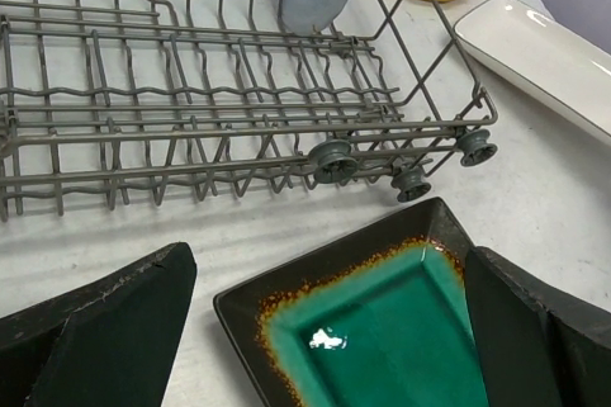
Need the left-right offset of the dark green-centred square plate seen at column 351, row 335 wrt the fingertips. Use inches.
0.4 in to the right, more or less.

Along the approach vector, what's the offset from the TCP to the rack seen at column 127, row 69 in inches?
Approx. 9.4 in.

Figure out whether the rack lies left or right of the hand.
Should be left.

